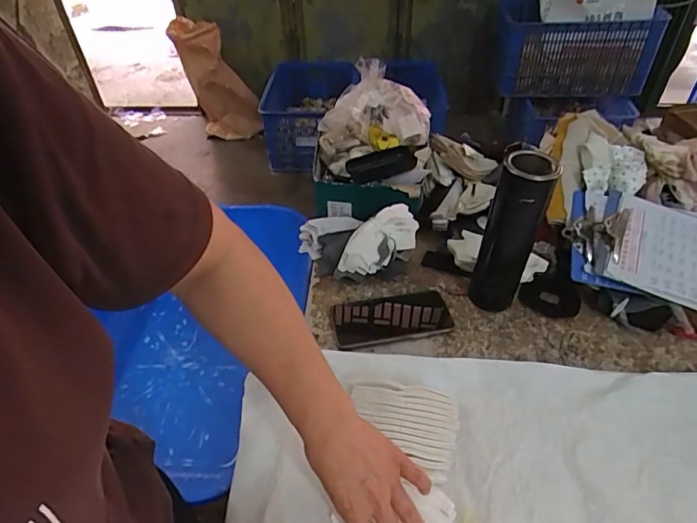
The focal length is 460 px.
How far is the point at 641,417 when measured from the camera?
1.748 feet

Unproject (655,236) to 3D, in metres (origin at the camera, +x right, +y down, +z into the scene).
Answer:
(0.446, -0.036, 0.674)

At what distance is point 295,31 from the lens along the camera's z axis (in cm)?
224.6

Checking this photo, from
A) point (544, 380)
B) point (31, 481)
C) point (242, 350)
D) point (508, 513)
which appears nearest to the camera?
point (31, 481)

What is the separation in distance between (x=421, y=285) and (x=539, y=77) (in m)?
1.928

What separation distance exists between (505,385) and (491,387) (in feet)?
0.057

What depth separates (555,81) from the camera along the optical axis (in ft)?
7.044

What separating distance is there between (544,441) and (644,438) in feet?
0.367

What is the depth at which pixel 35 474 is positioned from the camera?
0.584 ft

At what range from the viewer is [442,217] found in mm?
760

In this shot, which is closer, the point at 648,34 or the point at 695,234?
the point at 695,234

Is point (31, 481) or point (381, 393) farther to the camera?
point (381, 393)

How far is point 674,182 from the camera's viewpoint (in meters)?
0.722

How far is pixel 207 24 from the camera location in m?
2.131

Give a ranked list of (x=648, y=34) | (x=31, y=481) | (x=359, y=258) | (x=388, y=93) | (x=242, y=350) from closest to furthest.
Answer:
(x=31, y=481)
(x=242, y=350)
(x=359, y=258)
(x=388, y=93)
(x=648, y=34)

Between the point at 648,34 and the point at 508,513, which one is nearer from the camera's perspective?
the point at 508,513

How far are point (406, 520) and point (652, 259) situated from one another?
19.92 inches

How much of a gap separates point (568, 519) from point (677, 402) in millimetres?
209

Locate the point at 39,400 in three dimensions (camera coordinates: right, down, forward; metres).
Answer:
(-0.124, 0.056, 0.186)

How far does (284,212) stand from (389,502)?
25.54 inches

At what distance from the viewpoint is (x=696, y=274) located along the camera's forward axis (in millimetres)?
656

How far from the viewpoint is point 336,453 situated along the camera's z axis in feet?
1.292

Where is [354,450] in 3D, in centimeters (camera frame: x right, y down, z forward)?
(0.5, 16.3, 39.9)
